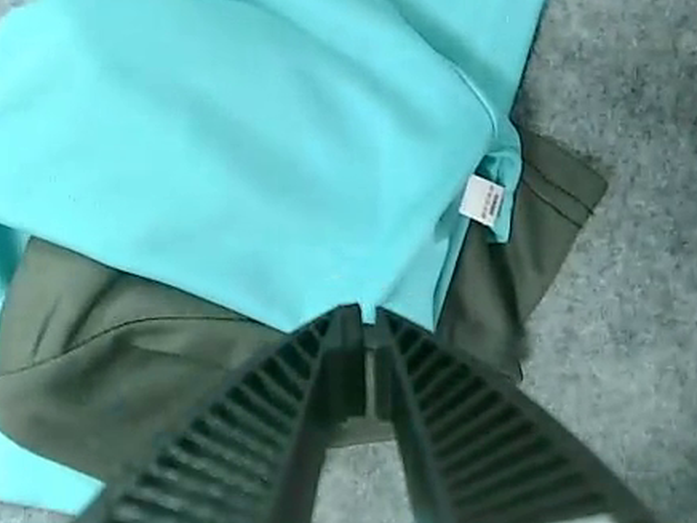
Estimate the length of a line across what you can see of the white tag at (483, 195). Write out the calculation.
Physical size ≈ 1.3 cm
Endpoints: (474, 219), (490, 180)
Size in the image = √((490 - 474)² + (219 - 180)²) = 42 px
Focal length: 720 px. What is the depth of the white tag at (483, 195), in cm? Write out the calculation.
Depth = focal length · physical size / size in the image = 720 · 1.3 / 42 = 22.3 cm
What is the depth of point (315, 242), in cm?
20.1
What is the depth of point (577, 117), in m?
0.240
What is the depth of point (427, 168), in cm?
20.6
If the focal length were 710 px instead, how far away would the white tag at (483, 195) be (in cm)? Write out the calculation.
Depth = focal length · physical size / size in the image = 710 · 1.3 / 42 = 22.0 cm
